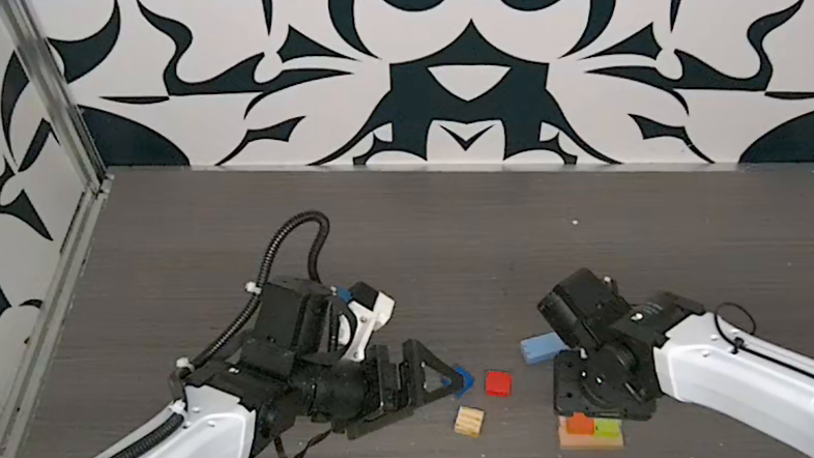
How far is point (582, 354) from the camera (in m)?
0.828
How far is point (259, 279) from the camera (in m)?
0.701
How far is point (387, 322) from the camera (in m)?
0.826
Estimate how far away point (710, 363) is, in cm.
59.5
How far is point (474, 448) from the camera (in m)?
0.943
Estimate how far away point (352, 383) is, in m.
0.752
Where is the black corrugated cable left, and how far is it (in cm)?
(167, 418), 57.1 cm
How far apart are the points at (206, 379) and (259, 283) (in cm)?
10.2
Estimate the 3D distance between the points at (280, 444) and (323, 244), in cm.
19.4
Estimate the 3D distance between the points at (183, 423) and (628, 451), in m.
0.569
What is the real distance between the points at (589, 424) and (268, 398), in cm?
44.2
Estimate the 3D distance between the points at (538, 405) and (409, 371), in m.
0.281
